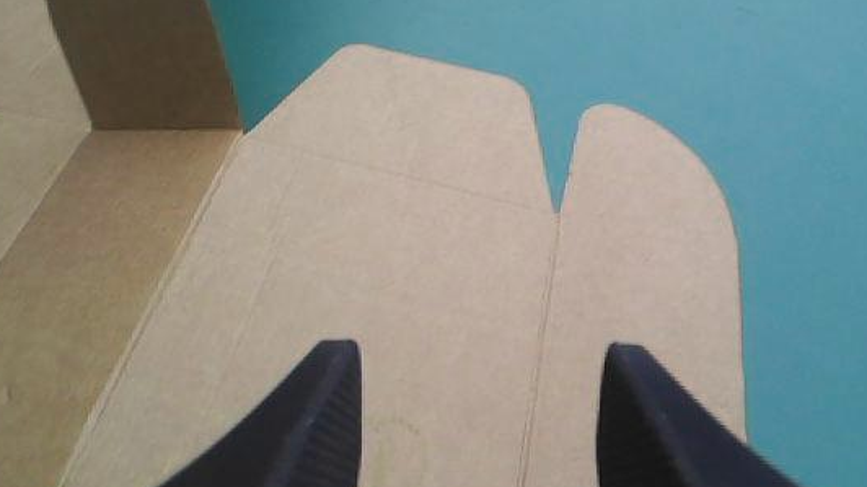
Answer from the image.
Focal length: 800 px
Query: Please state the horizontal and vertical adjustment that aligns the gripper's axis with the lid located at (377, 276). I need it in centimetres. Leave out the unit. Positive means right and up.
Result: (-5.2, -12.2)
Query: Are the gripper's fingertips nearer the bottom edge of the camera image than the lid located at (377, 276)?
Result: yes
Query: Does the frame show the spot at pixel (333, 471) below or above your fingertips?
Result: below
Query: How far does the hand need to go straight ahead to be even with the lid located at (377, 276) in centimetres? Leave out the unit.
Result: 27.9
